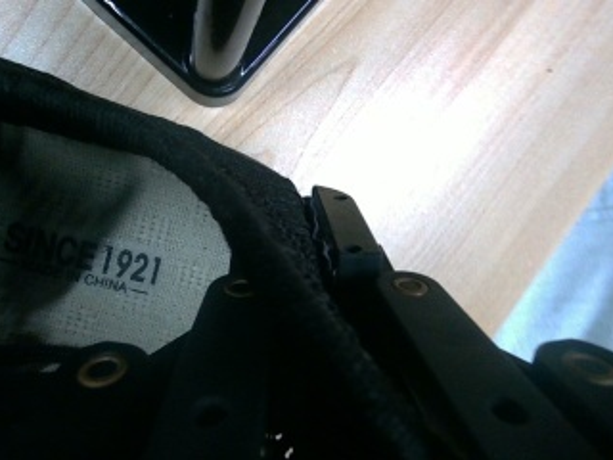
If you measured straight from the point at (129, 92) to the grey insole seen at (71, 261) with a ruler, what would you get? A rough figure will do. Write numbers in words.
Sixty-one millimetres

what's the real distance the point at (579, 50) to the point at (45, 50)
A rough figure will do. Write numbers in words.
Two hundred twenty-two millimetres

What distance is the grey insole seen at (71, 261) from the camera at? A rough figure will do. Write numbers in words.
One hundred twenty-six millimetres

